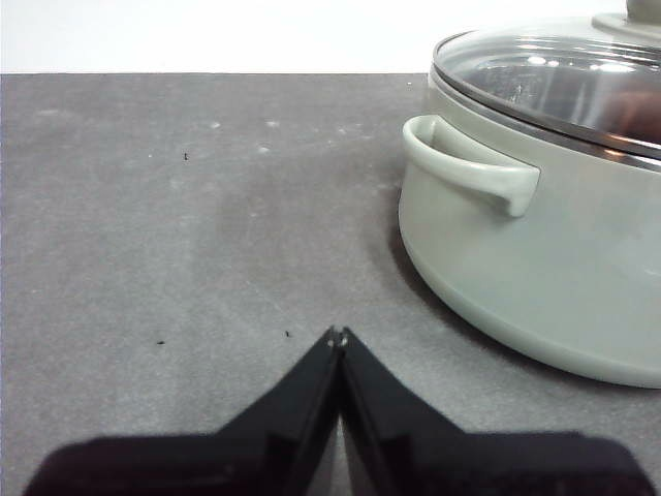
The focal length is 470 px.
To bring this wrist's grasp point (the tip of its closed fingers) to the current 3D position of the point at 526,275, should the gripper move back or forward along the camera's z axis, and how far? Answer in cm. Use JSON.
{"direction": "forward", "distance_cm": 9.3}

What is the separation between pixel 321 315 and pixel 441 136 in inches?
5.05

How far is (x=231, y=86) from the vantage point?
2.075 feet

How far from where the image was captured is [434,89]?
25.7cm

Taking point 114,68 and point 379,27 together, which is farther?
point 379,27

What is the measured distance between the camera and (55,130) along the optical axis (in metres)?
0.48

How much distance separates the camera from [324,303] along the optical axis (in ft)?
0.99

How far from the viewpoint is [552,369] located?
0.27 meters

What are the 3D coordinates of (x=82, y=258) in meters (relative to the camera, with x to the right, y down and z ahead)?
(-0.174, 0.007, 0.321)

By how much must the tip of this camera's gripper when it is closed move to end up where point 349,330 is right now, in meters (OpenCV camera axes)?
(0.007, 0.022, 0.147)

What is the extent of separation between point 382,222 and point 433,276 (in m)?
0.11

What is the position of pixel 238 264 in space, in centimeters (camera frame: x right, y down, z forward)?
(-7.0, 1.1, 32.8)

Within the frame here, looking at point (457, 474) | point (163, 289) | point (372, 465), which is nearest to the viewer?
point (457, 474)

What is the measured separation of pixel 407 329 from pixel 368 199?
15.5 centimetres

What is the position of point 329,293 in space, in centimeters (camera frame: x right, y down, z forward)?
(-0.5, 3.0, 30.9)

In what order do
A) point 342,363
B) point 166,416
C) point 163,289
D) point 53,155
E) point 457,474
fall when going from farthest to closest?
point 53,155 > point 163,289 > point 166,416 > point 342,363 > point 457,474

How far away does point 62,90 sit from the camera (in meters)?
0.58

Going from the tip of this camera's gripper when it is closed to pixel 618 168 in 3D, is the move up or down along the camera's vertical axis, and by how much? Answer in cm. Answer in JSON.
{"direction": "up", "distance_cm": 5.8}

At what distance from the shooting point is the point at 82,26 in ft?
2.02

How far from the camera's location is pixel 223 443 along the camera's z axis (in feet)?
0.18

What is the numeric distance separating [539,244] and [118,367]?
0.22m

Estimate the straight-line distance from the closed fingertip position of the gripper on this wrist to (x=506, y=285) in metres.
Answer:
0.13

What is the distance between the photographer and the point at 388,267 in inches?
13.22

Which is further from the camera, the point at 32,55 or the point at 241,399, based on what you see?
the point at 32,55

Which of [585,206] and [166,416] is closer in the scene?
[585,206]

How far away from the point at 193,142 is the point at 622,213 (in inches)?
16.00

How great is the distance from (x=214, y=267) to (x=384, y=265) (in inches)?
4.72
